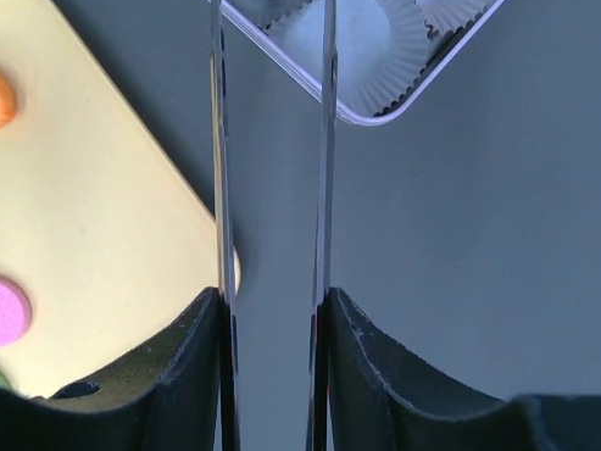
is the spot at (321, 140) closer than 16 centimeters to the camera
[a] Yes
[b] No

[b]

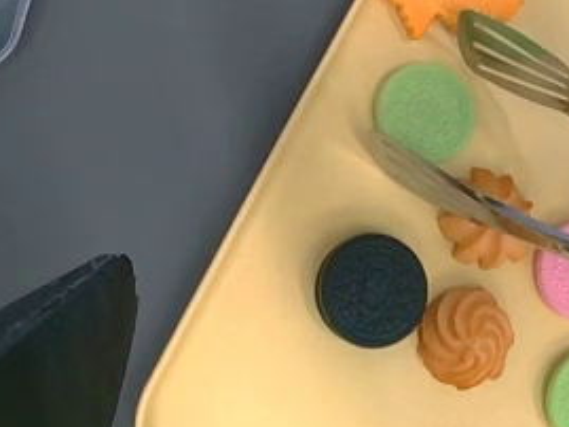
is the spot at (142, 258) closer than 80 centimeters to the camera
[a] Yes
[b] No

[a]

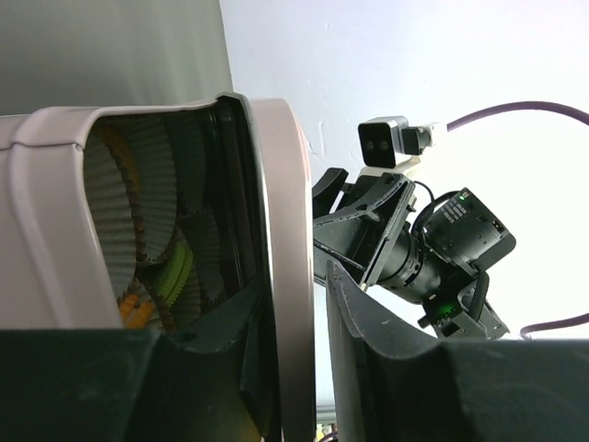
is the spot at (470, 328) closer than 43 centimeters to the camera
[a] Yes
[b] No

[a]

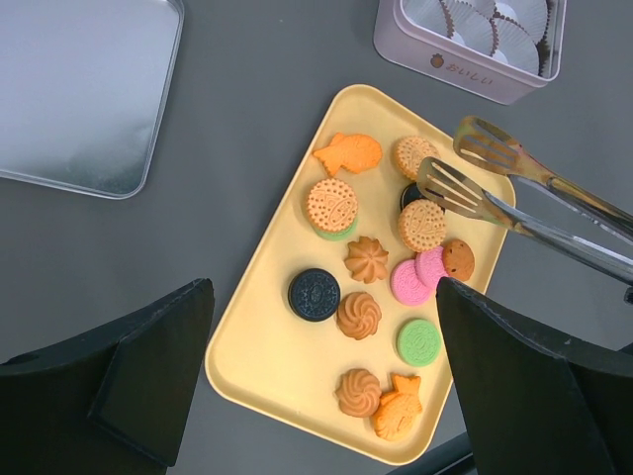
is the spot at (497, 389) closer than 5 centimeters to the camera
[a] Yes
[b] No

[b]

